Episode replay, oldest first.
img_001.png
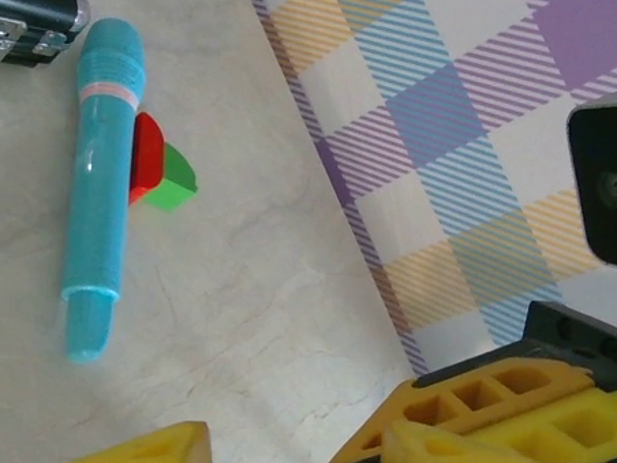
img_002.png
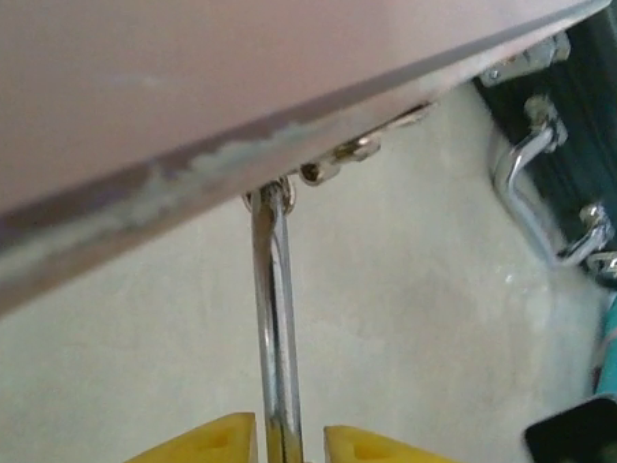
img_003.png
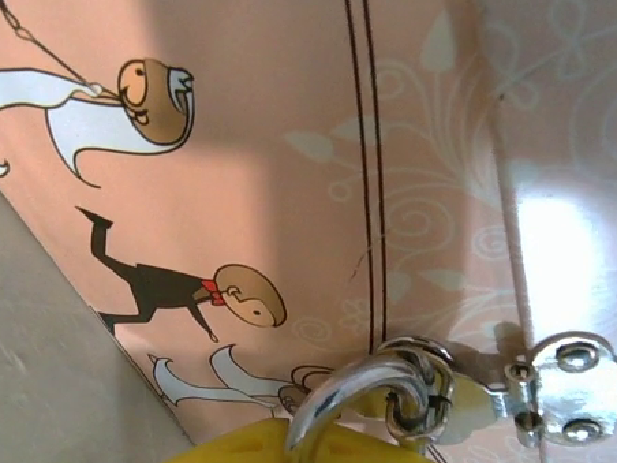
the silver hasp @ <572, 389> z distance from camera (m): 0.077
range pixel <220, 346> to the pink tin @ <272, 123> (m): 0.045
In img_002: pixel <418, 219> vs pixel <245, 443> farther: pixel <418, 219>
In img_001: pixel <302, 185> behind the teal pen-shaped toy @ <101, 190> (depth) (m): 0.248
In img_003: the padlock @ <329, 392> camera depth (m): 0.078
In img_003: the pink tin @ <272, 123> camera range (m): 0.066
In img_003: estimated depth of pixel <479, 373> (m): 0.083
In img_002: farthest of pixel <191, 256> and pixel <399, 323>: pixel <399, 323>
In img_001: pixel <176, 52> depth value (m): 0.480
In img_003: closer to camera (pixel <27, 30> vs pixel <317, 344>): pixel <27, 30>
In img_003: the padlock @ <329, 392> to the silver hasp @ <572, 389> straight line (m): 0.035
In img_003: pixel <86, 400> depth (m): 0.090
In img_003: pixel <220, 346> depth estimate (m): 0.093
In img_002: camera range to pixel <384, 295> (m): 0.197
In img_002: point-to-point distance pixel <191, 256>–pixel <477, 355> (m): 0.166
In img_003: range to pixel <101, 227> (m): 0.081
